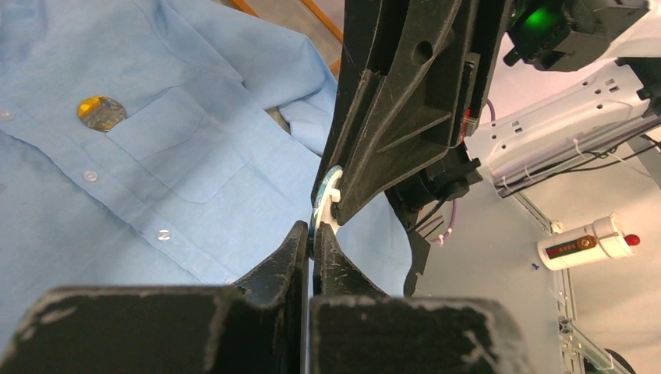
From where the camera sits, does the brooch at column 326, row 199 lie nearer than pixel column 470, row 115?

Yes

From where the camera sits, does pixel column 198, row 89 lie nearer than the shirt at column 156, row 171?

No

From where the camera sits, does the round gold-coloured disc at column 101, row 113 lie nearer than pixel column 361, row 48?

No

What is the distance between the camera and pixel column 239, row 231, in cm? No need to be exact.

39 cm

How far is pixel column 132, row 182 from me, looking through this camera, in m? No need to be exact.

0.34 m

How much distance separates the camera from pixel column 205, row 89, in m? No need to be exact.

0.44 m

